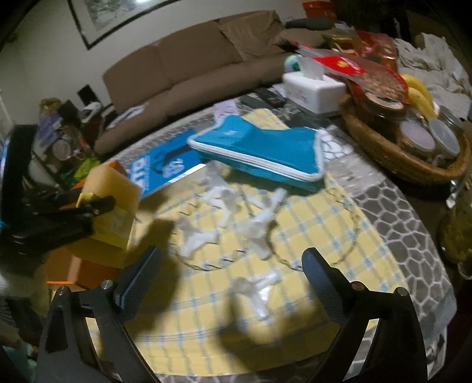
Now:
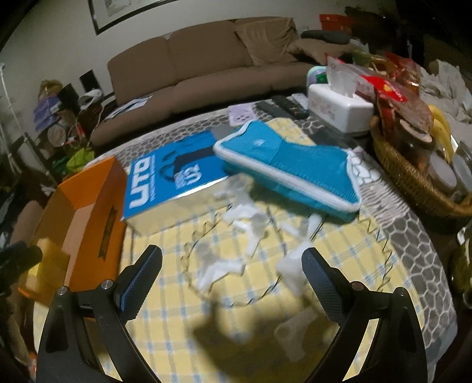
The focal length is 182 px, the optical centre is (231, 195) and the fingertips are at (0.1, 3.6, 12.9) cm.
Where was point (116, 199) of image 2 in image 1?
[119, 194]
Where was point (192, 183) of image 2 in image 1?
[176, 173]
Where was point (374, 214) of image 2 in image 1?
[343, 185]
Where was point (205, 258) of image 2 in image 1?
[186, 231]
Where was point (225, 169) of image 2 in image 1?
[201, 158]
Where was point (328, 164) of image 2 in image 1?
[294, 143]
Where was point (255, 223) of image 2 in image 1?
[229, 200]
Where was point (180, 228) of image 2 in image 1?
[171, 211]
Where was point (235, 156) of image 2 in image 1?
[207, 146]
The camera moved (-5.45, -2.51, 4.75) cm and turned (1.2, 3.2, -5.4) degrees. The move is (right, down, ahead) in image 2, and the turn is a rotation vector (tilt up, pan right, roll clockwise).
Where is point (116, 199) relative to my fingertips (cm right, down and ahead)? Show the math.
In image 1: (119, 194)
Lens distortion: too large to triangulate
Depth ≈ 26.9 cm
Right of the camera ≈ -20.1 cm
Down from the camera ≈ 0.7 cm
From the fingertips = (right, down, depth) - fingertips = (-20.1, 0.7, 26.9) - (0.1, 3.6, 12.9) = (-20.2, -2.9, 14.0) cm
Between the fingers? no
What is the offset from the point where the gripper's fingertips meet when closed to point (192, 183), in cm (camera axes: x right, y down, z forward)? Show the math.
In image 1: (176, 173)
Lens distortion: too large to triangulate
Depth ≈ 25.4 cm
Right of the camera ≈ -5.6 cm
Down from the camera ≈ -1.7 cm
From the fingertips = (right, down, depth) - fingertips = (-5.6, -1.7, 25.4) - (0.1, 3.6, 12.9) = (-5.7, -5.3, 12.5) cm
Between the fingers? no
